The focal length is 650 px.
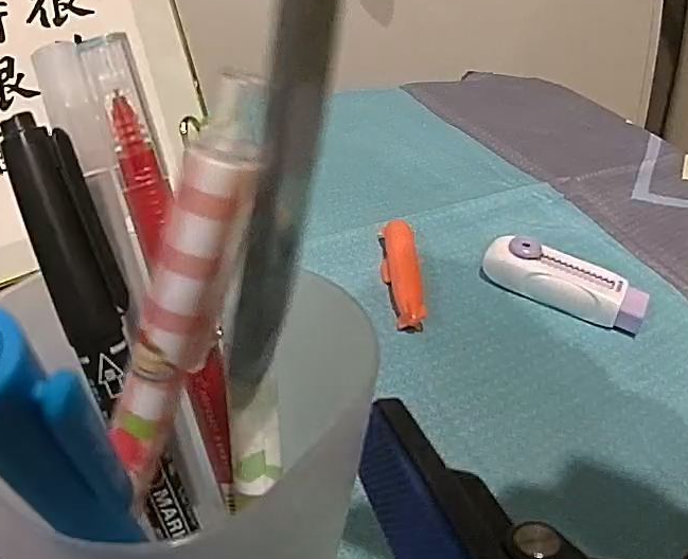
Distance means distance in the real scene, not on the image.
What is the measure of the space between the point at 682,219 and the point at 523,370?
0.183m

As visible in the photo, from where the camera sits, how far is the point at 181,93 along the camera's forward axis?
11.64 inches

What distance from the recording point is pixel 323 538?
108 millimetres

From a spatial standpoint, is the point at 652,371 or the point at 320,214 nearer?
the point at 652,371

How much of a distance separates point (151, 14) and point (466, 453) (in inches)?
9.36

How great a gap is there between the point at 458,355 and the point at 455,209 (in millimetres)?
112

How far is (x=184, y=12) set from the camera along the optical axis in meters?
0.561

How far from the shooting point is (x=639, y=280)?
295 millimetres

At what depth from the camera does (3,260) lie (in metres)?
0.250

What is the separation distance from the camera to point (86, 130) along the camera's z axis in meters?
0.112

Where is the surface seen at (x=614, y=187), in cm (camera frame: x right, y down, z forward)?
(16.7, -5.1, 36.9)

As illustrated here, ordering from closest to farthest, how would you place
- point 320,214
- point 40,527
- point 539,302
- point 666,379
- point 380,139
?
point 40,527, point 666,379, point 539,302, point 320,214, point 380,139

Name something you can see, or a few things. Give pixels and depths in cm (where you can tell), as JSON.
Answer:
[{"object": "table", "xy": [612, 483], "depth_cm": 19.8}, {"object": "orange pen", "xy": [401, 276], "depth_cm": 27.1}, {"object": "correction tape", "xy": [564, 282], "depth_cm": 26.7}, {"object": "frosted pen cup", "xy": [157, 552], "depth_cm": 7.6}, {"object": "dark flat ruler", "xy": [288, 139]}]

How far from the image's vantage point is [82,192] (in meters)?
0.112

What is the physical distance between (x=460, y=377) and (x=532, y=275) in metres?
0.064

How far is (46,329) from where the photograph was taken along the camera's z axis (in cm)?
12.1

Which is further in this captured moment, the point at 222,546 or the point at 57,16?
the point at 57,16

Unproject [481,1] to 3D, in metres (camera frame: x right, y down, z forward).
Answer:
(0.170, -0.302, 0.676)
